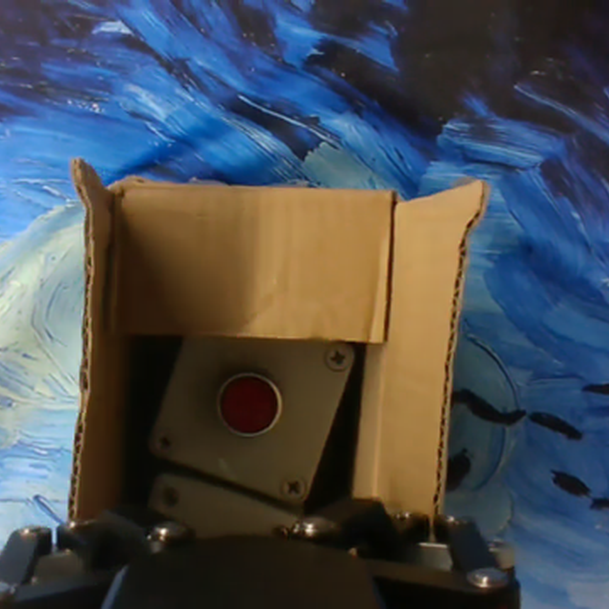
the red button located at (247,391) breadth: 2.6 centimeters
